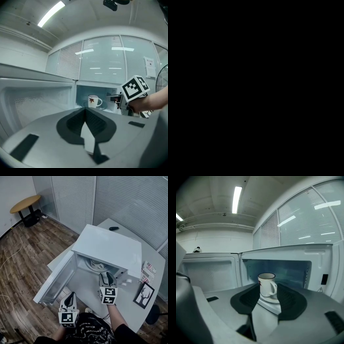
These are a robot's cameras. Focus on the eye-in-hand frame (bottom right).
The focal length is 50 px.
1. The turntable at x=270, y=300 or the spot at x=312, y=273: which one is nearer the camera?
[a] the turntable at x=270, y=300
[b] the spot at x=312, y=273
b
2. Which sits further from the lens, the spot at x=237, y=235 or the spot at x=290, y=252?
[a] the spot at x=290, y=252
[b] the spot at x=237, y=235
b
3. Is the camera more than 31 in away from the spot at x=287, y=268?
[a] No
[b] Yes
a
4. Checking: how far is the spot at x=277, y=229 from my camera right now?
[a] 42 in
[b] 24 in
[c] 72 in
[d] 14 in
a
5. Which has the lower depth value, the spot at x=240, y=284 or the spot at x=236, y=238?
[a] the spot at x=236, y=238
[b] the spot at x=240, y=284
b
